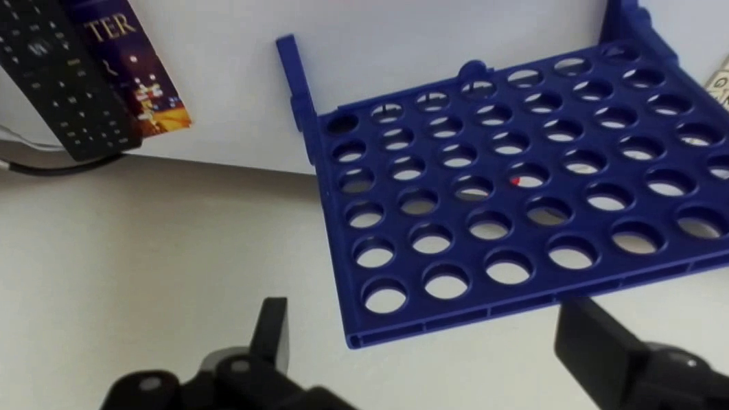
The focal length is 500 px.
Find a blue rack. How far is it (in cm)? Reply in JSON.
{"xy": [573, 153], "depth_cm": 28.9}
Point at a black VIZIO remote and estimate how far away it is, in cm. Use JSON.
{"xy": [24, 29], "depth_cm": 30.7}
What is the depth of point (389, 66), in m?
0.42
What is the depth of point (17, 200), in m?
0.45
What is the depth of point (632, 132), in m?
0.29
